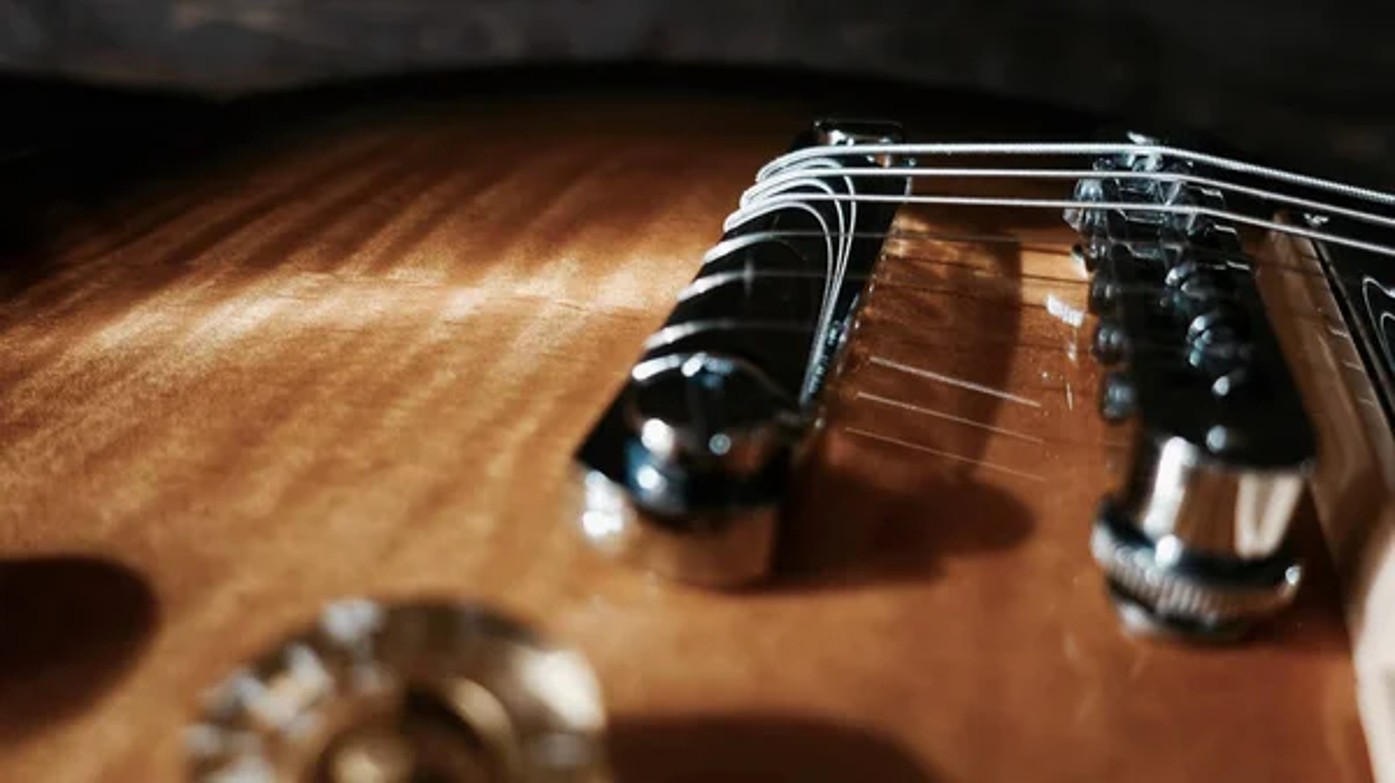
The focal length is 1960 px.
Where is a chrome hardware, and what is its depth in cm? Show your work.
Location: (1189, 412)
Edge pixels: (1147, 142), (1226, 635)
Span in pixels = √((1226 - 1147)² + (635 - 142)²) = 499 px
True span ≈ 4.7 cm
Distance = focal length × true span / span in pixels = 1960 × 4.7 / 499 = 18.5 cm
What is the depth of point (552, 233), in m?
0.26
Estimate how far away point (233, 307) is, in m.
0.23
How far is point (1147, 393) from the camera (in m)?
0.19
